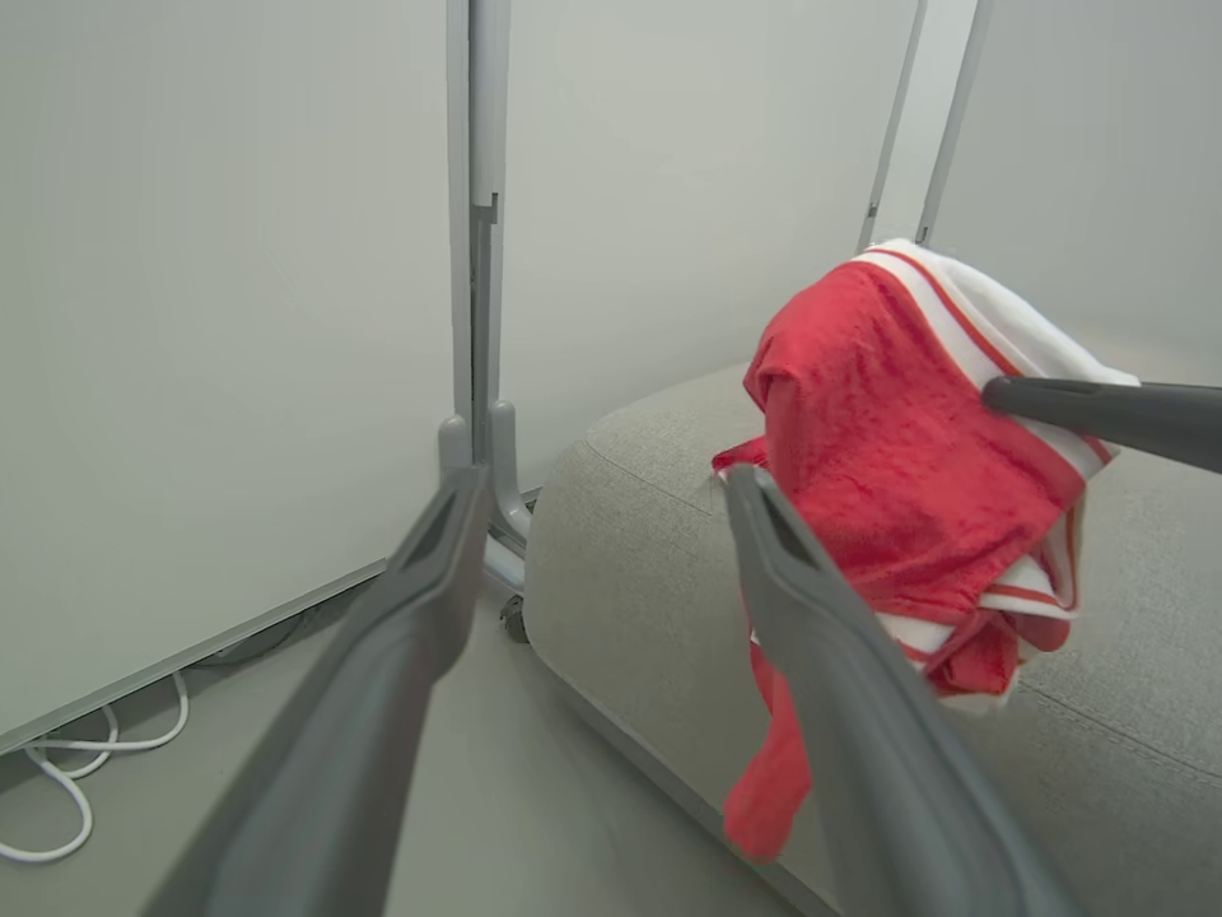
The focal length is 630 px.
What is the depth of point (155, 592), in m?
0.578
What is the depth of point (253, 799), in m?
0.056
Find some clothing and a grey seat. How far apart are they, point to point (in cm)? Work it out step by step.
Clothing: pixel (932, 485), depth ≈ 19.2 cm
Grey seat: pixel (1158, 746), depth ≈ 29.9 cm
Offset across the image ≈ 21.9 cm
Depth offset = 29.9 - 19.2 = 10.7 cm
Total distance = sqrt(offset across the image^2 + depth offset^2) = sqrt(21.9^2 + 10.7^2) = 24.4 cm
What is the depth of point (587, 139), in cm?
77.8
